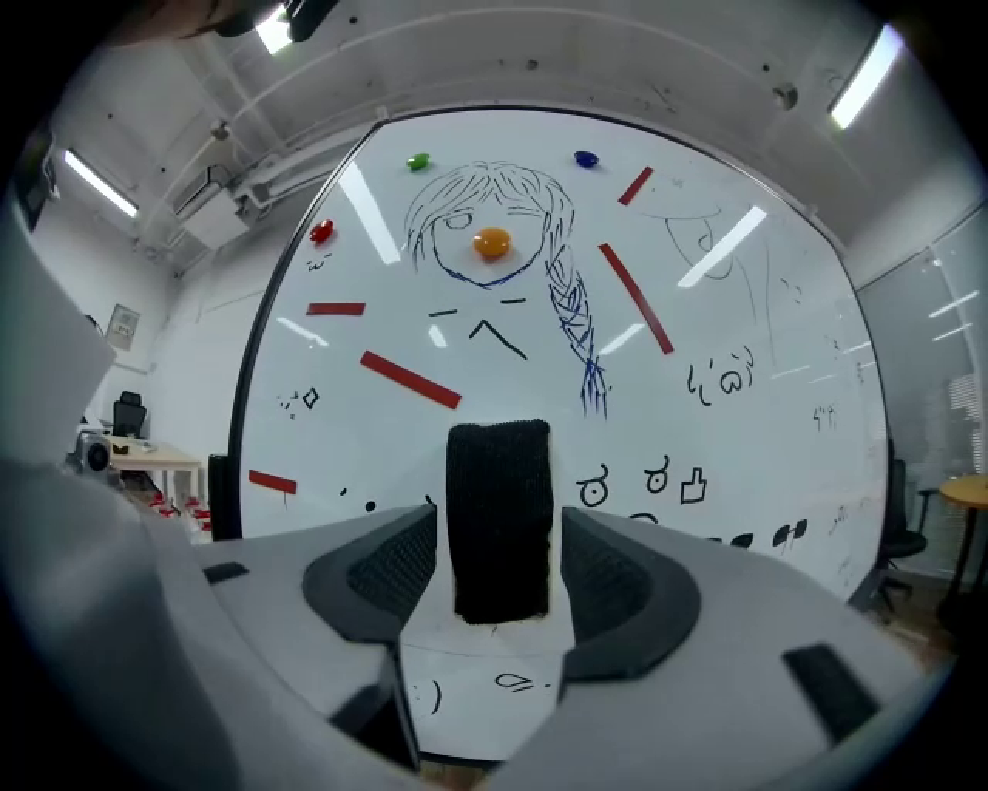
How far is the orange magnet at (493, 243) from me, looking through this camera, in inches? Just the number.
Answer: 6.4
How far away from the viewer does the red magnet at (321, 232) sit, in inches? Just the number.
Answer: 7.0
